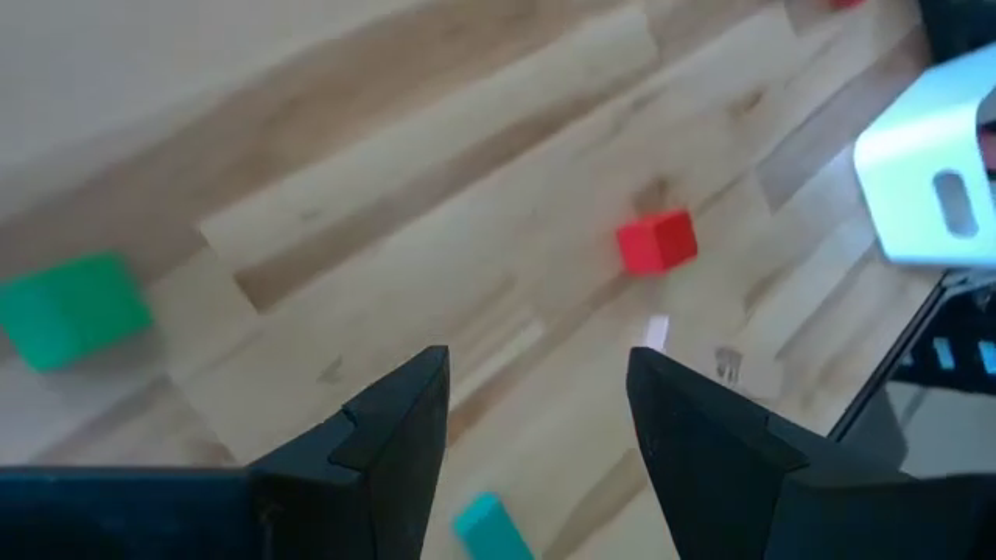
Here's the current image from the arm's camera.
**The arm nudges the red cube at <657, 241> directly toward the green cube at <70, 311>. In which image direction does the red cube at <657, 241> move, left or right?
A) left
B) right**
A)

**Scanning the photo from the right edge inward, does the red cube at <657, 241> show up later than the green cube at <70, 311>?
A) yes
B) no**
B)

